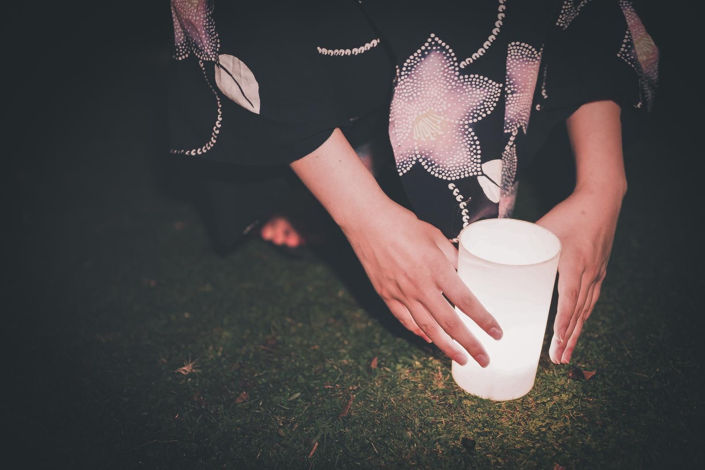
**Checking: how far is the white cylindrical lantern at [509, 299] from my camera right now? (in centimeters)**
around 61.0 cm

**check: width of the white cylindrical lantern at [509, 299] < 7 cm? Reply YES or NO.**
NO

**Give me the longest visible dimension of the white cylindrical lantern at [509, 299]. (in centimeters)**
around 18.0 cm

